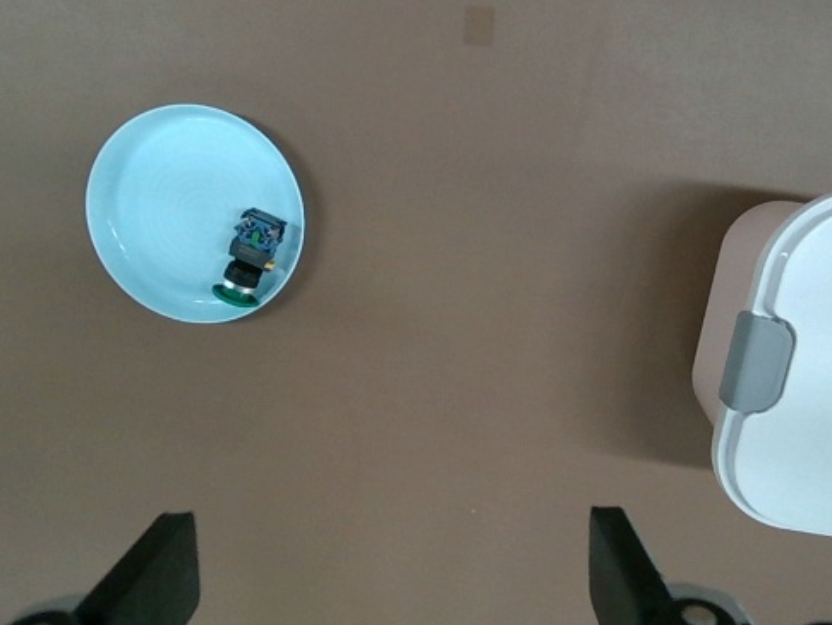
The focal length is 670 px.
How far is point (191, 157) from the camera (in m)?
0.555
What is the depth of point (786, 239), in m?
0.409
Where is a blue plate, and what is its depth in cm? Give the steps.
Pixel: (172, 182)
Opposite edges: (115, 133), (275, 293)
Span in pixels = √((275 - 115)² + (293 - 133)²) = 226 px
True span ≈ 18.4 cm
Distance from the camera = focal length · true span / span in pixels = 670 · 18.4 / 226 = 54.5 cm
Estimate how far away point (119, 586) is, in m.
0.117
